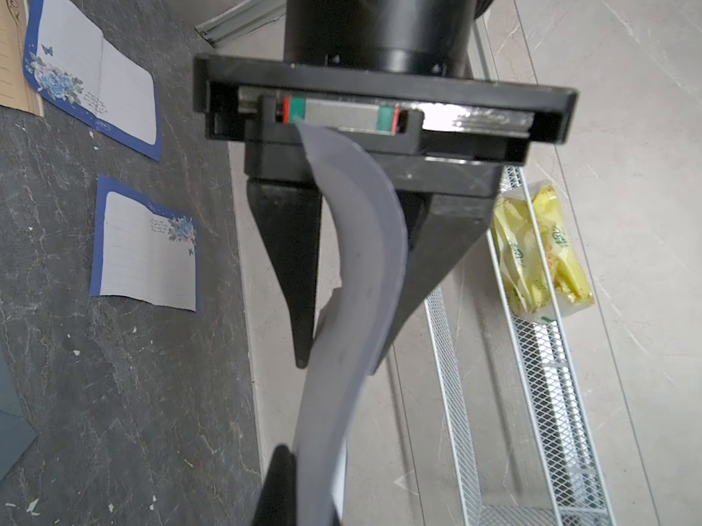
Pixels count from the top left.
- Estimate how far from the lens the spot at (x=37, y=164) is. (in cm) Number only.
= 32
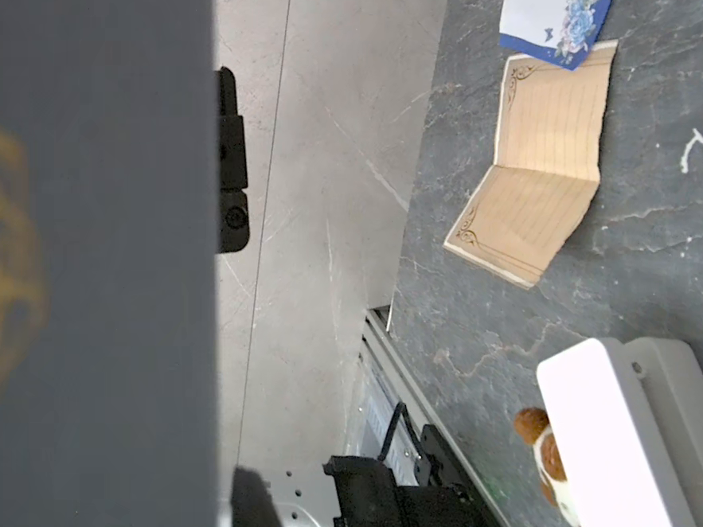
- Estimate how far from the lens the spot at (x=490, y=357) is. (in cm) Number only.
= 58
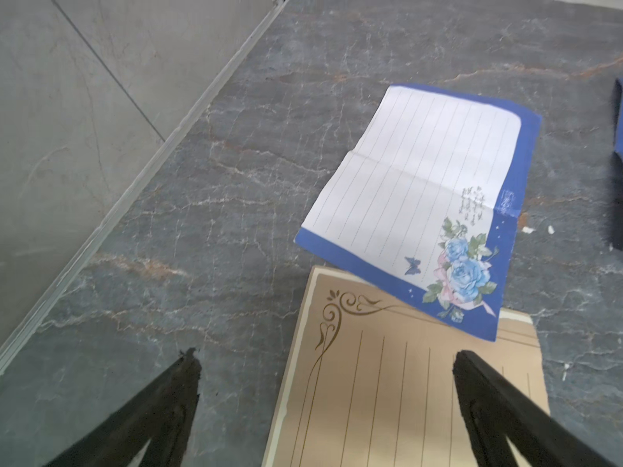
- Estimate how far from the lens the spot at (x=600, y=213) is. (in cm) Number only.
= 16
